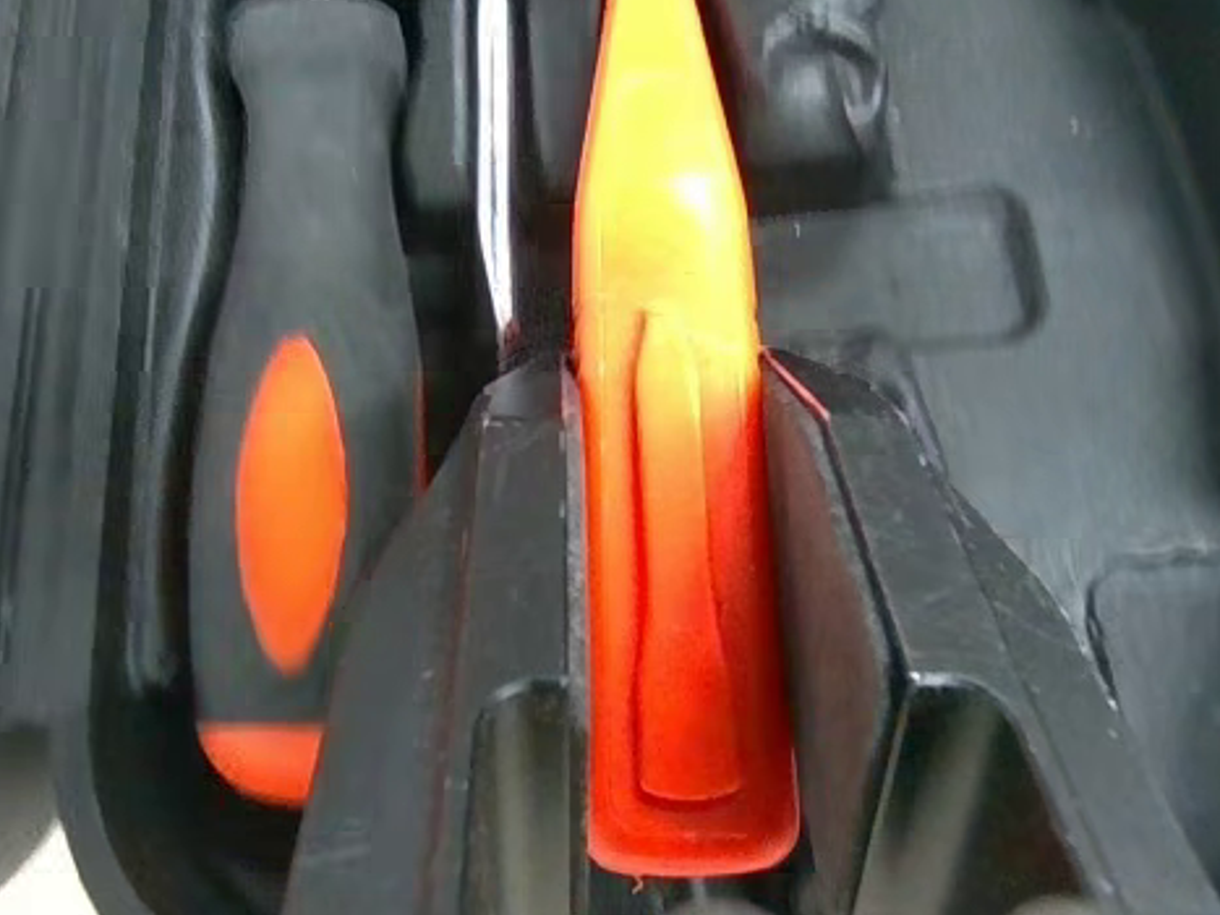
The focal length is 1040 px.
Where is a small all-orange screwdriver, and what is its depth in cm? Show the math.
Location: (664, 490)
Edges: (572, 339), (755, 333)
Apparent size = √((755 − 572)² + (339 − 333)²) = 183 px
Real size ≈ 1.6 cm
Distance = focal length × real size ÷ apparent size = 1040 × 1.6 ÷ 183 = 9.1 cm
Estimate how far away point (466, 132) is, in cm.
11.8
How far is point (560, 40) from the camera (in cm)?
11.9
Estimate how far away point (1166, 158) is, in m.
0.12
